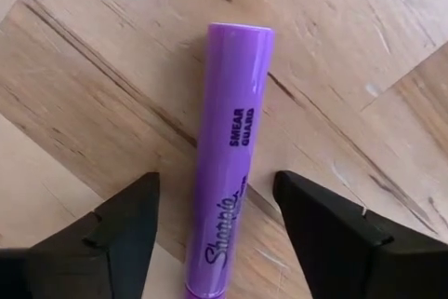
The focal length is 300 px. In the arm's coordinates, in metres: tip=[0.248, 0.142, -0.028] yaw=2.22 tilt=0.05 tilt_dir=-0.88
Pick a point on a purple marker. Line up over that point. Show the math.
Purple marker: at (240, 43)
Where the gripper would land: (224, 182)
Offset right in the image ~ 0.001 m
Offset up in the image ~ 0.051 m
Image right, in the arm's axes = (cos(yaw), sin(yaw)) = (cos(2.22), sin(2.22)) = (-0.605, 0.797)
Image up, in the arm's axes = (-sin(yaw), cos(yaw)) = (-0.797, -0.605)
Move = offset right * image right + offset up * image up = 0.001 * (-0.605, 0.797) + 0.051 * (-0.797, -0.605) = (-0.041, -0.030) m
New position = tip + move = (0.248, 0.142) + (-0.041, -0.030) = (0.207, 0.112) m
Distance to move = sqrt((-0.041)**2 + (-0.030)**2) = 0.051 m
Lined up already (within 0.02 m)? 0.051 >= 0.02, so no
